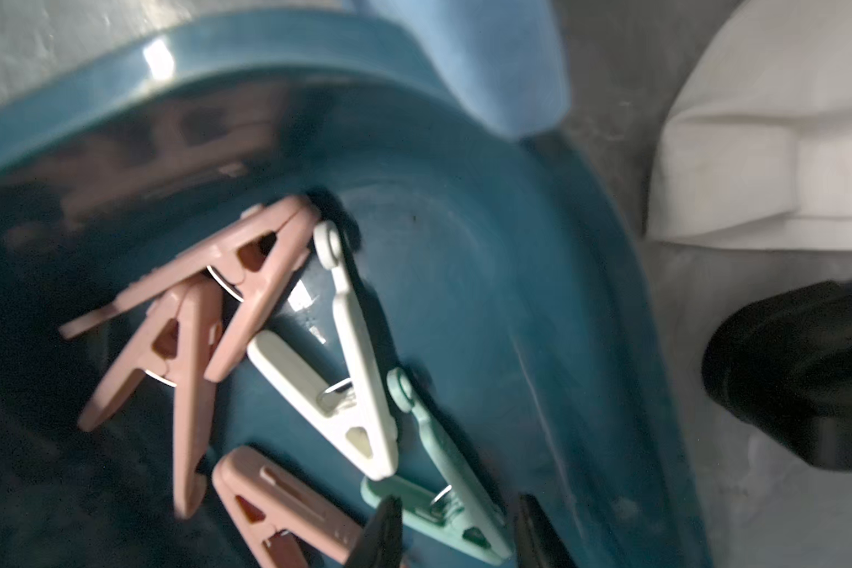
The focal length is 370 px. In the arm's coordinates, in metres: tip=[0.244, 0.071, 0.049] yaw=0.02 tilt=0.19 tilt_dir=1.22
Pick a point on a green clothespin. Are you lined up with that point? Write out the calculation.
Green clothespin: pixel (457, 516)
Going straight down, the gripper lands at: (443, 442)
Offset right in the picture ~ 0.004 m
Offset up in the picture ~ -0.029 m
Picture right, in the arm's axes = (cos(yaw), sin(yaw)) = (cos(0.02), sin(0.02)) = (1.000, 0.020)
Picture up, in the arm's axes = (-sin(yaw), cos(yaw)) = (-0.020, 1.000)
Move = offset right * picture right + offset up * picture up = 0.004 * (1.000, 0.020) + (-0.029) * (-0.020, 1.000) = (0.005, -0.029) m
New position = tip + move = (0.244, 0.071) + (0.005, -0.029) = (0.249, 0.042) m
Length of the move = sqrt(0.005**2 + (-0.029)**2) = 0.029 m
Lined up (within 0.02 m)? 0.029 >= 0.02, so no
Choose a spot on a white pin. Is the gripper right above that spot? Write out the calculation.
White pin: pixel (350, 417)
Going straight down, the gripper lands at: (443, 442)
Offset right in the picture ~ -0.030 m
Offset up in the picture ~ 0.010 m
Picture right, in the arm's axes = (cos(yaw), sin(yaw)) = (cos(0.02), sin(0.02)) = (1.000, 0.020)
Picture up, in the arm's axes = (-sin(yaw), cos(yaw)) = (-0.020, 1.000)
Move = offset right * picture right + offset up * picture up = -0.030 * (1.000, 0.020) + 0.010 * (-0.020, 1.000) = (-0.030, 0.009) m
New position = tip + move = (0.244, 0.071) + (-0.030, 0.009) = (0.214, 0.080) m
Length of the move = sqrt((-0.030)**2 + 0.009**2) = 0.031 m
Lined up (within 0.02 m)? 0.031 >= 0.02, so no
